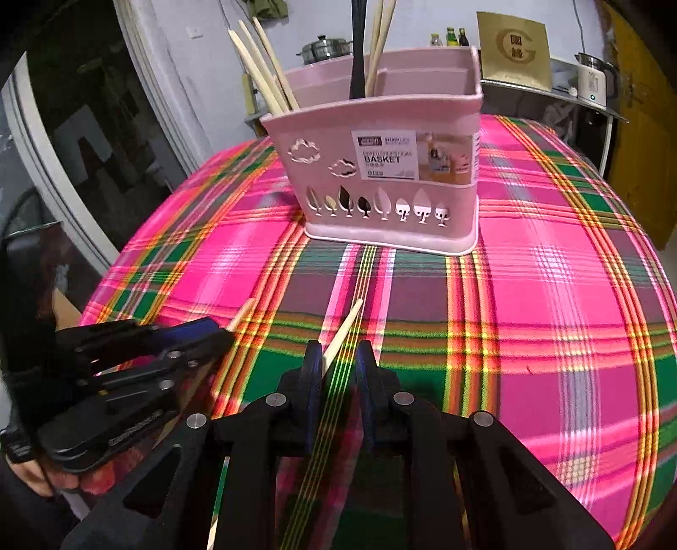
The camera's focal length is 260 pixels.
farther from viewpoint the point at x=378, y=397 vs the point at x=192, y=163: The point at x=192, y=163.
the point at x=233, y=248 camera range: 24.3 centimetres.
estimated depth of the point at x=373, y=64: 12.1 centimetres.
the point at x=356, y=235 range from camera: 20.0 centimetres.
camera-to-point at x=372, y=218 distance: 18.4 centimetres.
depth at the point at x=273, y=203: 28.4 centimetres.
estimated 3D distance, the point at x=372, y=218 to the point at x=192, y=163: 120.9 centimetres.
